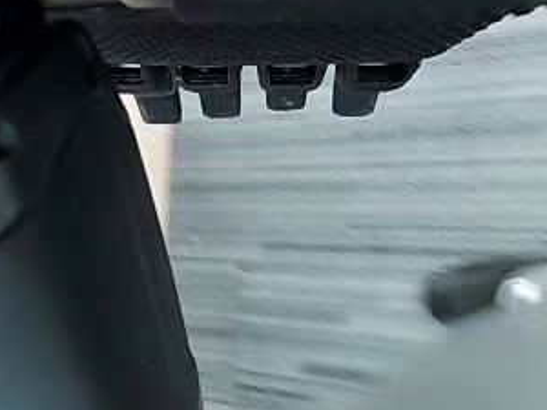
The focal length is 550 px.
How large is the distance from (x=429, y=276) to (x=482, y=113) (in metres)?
0.181

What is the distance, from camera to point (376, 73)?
0.110 m

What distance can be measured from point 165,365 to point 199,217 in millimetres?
681

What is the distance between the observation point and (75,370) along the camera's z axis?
2.07 inches

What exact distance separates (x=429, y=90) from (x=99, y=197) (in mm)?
613

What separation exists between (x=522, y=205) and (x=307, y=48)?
545 millimetres

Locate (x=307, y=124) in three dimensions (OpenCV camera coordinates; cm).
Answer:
(4.1, -9.8, 68.5)

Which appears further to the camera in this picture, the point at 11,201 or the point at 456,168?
the point at 456,168

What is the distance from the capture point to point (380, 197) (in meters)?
0.635

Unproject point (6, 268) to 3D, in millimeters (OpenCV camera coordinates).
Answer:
(-23, 6, 47)

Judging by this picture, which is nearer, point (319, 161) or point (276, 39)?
point (276, 39)

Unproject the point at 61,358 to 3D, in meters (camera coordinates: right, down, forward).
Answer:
(-0.020, 0.014, 0.051)

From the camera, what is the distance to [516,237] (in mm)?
566

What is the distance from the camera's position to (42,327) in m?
0.050

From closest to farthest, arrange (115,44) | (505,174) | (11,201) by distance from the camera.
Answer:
1. (11,201)
2. (115,44)
3. (505,174)

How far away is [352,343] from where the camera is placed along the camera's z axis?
63.1cm

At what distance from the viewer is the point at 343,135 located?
26.06 inches

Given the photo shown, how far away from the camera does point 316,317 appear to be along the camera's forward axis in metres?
0.654

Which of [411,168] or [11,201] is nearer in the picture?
[11,201]

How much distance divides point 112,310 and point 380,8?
4.3cm

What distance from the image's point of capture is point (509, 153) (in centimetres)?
57.9

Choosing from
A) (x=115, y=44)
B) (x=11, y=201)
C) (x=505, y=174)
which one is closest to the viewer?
(x=11, y=201)

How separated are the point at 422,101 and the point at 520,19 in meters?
0.124
